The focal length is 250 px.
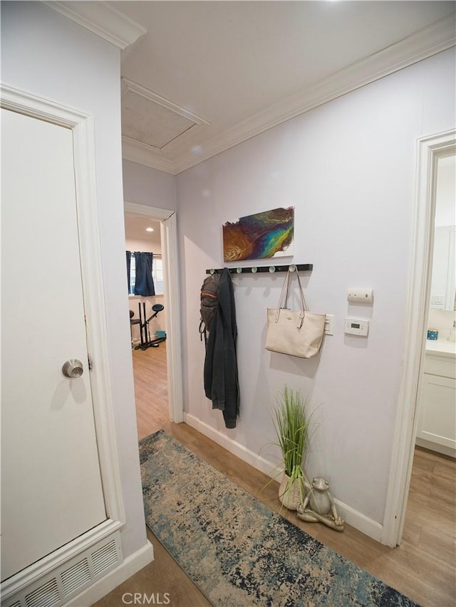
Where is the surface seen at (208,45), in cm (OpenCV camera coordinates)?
(-9, -119, 114)

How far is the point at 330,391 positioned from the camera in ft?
4.95

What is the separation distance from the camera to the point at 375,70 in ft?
4.01

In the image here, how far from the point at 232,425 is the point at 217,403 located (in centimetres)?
22

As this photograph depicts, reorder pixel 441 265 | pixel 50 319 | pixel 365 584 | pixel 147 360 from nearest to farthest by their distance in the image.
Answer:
pixel 50 319, pixel 365 584, pixel 441 265, pixel 147 360

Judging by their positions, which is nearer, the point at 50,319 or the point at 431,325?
the point at 50,319

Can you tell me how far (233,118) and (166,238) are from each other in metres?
1.18

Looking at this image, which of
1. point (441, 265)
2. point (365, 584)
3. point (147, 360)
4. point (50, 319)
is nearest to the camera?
point (50, 319)

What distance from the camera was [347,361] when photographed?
1434 millimetres

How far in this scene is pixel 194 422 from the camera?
2479mm

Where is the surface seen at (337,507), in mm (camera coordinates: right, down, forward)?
(677, 1261, 1528)

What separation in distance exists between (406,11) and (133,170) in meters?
1.89

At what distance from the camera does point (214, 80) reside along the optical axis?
1.35m

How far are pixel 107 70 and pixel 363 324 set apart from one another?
1.70 m

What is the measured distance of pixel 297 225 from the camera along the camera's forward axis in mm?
1580

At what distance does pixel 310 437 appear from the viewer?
1621 mm

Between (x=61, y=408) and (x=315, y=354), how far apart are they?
130cm

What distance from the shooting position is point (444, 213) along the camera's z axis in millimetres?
2314

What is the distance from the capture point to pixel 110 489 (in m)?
1.14

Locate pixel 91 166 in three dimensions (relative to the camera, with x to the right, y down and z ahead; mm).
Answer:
(-561, -566, 1016)

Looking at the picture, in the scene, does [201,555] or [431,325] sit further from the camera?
[431,325]

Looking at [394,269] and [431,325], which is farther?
[431,325]

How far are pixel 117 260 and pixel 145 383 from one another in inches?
119
